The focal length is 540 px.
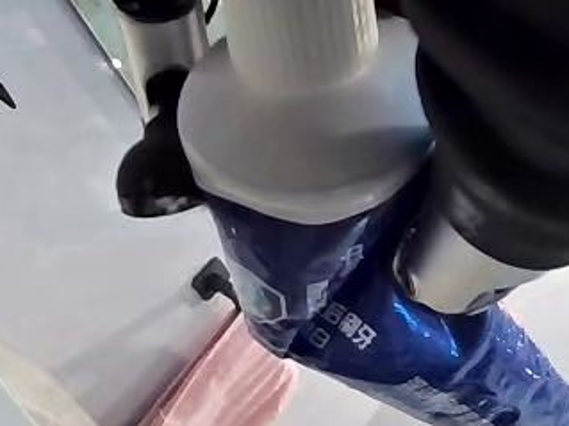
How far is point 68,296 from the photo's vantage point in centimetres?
67.5

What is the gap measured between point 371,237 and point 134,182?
0.046 m

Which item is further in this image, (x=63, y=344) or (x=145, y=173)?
(x=63, y=344)

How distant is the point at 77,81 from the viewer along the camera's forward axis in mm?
579

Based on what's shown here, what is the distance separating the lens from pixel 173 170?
103mm

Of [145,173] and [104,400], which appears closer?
[145,173]

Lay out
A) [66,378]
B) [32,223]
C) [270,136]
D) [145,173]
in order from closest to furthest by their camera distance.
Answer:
1. [270,136]
2. [145,173]
3. [32,223]
4. [66,378]

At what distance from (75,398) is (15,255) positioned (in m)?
0.240

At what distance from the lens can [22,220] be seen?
23.48 inches

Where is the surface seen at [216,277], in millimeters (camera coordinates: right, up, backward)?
(-93, -92, -800)

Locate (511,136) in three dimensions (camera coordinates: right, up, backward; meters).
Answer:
(0.026, 0.009, -0.059)

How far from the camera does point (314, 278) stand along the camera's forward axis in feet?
0.318

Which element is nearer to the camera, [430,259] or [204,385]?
[430,259]

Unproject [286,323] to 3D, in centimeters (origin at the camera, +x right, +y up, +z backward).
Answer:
(0.1, -2.2, -10.7)

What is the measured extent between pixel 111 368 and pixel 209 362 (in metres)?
0.134

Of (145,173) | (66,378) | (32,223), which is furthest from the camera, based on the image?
(66,378)

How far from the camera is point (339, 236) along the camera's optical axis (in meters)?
0.089

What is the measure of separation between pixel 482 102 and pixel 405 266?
4.5 cm

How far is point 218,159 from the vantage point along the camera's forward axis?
0.284 ft

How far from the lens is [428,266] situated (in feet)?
0.301

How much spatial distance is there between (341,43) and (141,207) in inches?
2.03

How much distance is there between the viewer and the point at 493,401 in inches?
5.08
